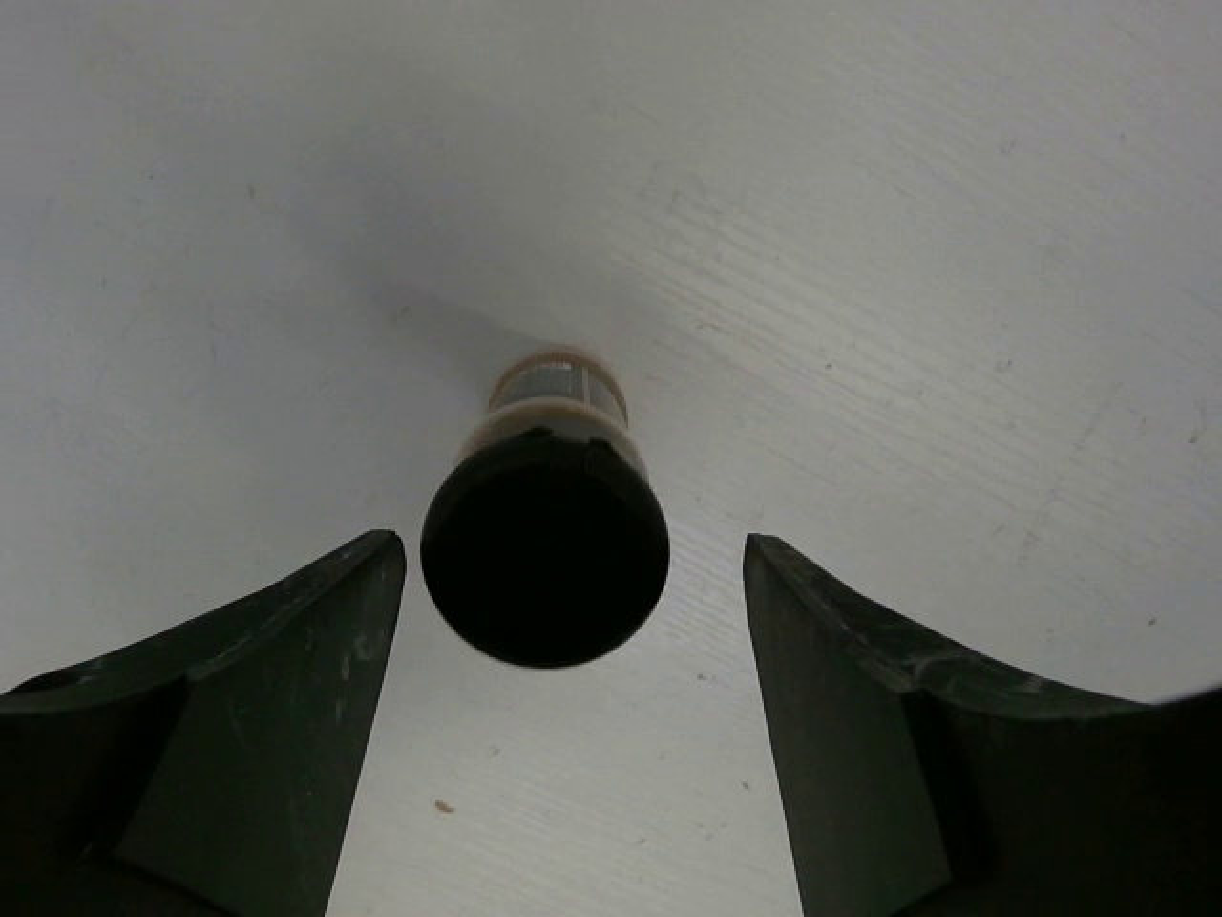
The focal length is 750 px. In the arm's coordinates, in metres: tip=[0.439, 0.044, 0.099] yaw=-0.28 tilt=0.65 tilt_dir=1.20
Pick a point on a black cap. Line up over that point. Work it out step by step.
Black cap: at (545, 554)
Going straight down, the gripper lands at: (569, 550)
Error right in the picture ≈ -0.004 m
Error up in the picture ≈ 0.010 m
Picture right, in the arm's axes = (cos(yaw), sin(yaw)) = (cos(-0.28), sin(-0.28)) = (0.961, -0.276)
Picture up, in the arm's axes = (-sin(yaw), cos(yaw)) = (0.276, 0.961)
Move = error right × picture right + error up × picture up = -0.004 × (0.961, -0.276) + 0.010 × (0.276, 0.961) = (-0.001, 0.011) m
Goal = tip + move = (0.439, 0.044) + (-0.001, 0.011) = (0.438, 0.055) m
Distance to move = √((-0.001)² + 0.011²) = 0.011 m
Lined up to begin with (within 0.02 m)? 0.011 < 0.02, so yes
